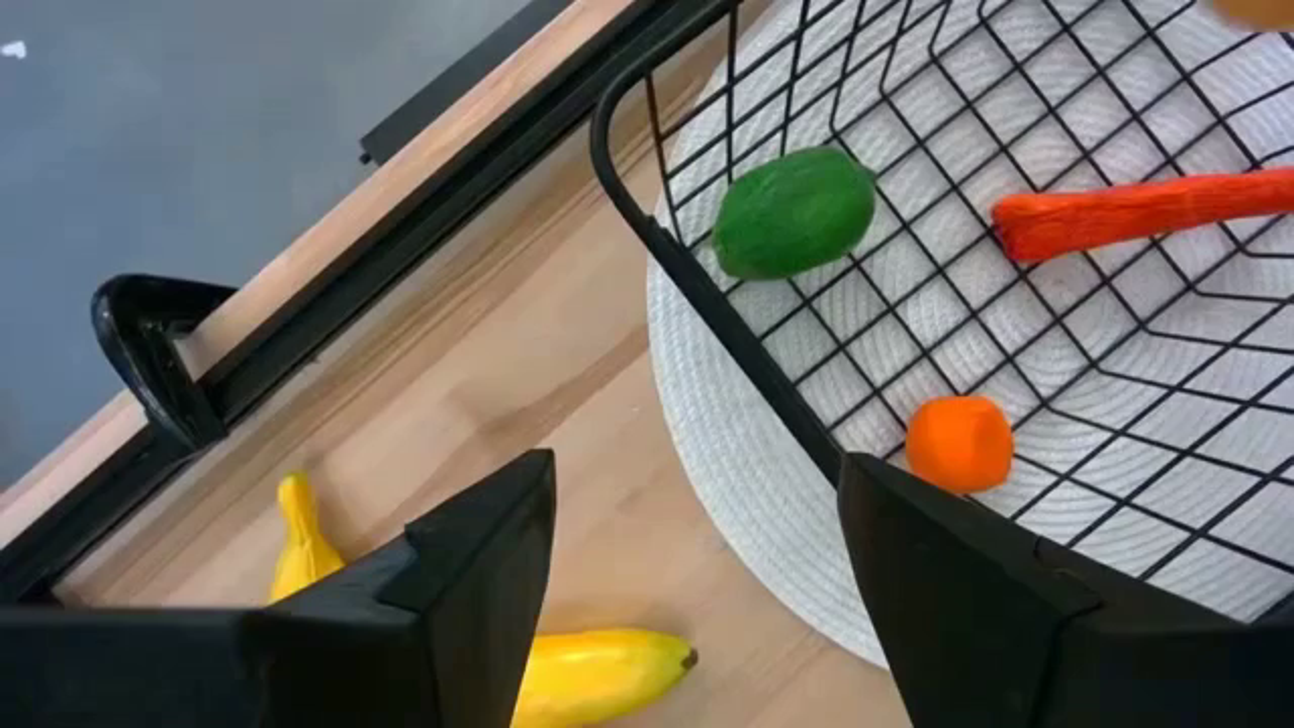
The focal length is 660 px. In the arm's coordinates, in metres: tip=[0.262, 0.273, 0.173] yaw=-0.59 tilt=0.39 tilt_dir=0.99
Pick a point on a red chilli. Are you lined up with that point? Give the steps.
Red chilli: pixel (1143, 213)
Where the gripper would land: (678, 430)
Offset right in the picture ≈ 0.185 m
Offset up in the picture ≈ 0.087 m
Picture right, in the arm's axes = (cos(yaw), sin(yaw)) = (cos(-0.59), sin(-0.59)) = (0.831, -0.556)
Picture up, in the arm's axes = (-sin(yaw), cos(yaw)) = (0.556, 0.831)
Move = offset right × picture right + offset up × picture up = 0.185 × (0.831, -0.556) + 0.087 × (0.556, 0.831) = (0.202, -0.031) m
New position = tip + move = (0.262, 0.273) + (0.202, -0.031) = (0.464, 0.242) m
Length of the move = √(0.202² + (-0.031)²) = 0.204 m
Lined up (within 0.02 m)? 0.204 ≥ 0.02, so no
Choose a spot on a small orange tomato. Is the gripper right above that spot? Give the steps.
Small orange tomato: pixel (957, 439)
Where the gripper would land: (678, 430)
Offset right in the picture ≈ 0.111 m
Offset up in the picture ≈ -0.003 m
Picture right, in the arm's axes = (cos(yaw), sin(yaw)) = (cos(-0.59), sin(-0.59)) = (0.831, -0.556)
Picture up, in the arm's axes = (-sin(yaw), cos(yaw)) = (0.556, 0.831)
Move = offset right × picture right + offset up × picture up = 0.111 × (0.831, -0.556) + (-0.003) × (0.556, 0.831) = (0.091, -0.064) m
New position = tip + move = (0.262, 0.273) + (0.091, -0.064) = (0.353, 0.209) m
Length of the move = √(0.091² + (-0.064)²) = 0.111 m
Lined up (within 0.02 m)? 0.111 ≥ 0.02, so no
